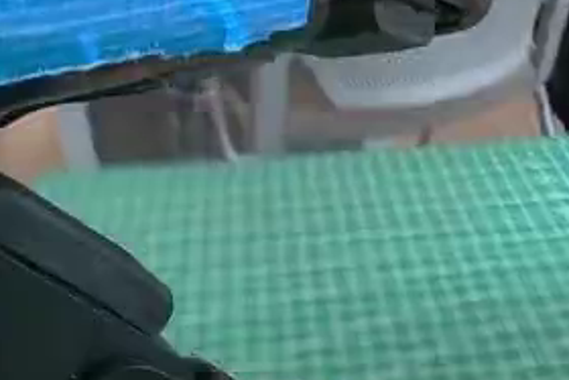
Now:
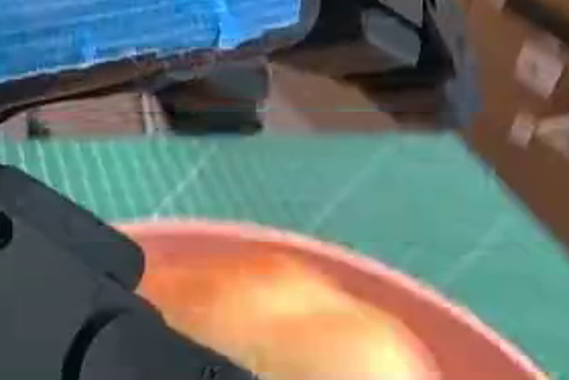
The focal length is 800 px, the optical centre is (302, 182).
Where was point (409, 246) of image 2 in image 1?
out of view
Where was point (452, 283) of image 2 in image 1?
out of view
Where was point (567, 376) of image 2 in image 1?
out of view
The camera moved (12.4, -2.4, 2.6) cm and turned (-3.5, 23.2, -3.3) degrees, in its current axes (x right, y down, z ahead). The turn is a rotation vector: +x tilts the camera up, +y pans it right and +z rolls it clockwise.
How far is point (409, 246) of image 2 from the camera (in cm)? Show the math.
In image 1: out of view, so can't triangulate
Depth by eye ≈ 43.8 cm
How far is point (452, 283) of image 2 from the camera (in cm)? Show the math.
In image 1: out of view, so can't triangulate
Depth by eye ≈ 42.0 cm
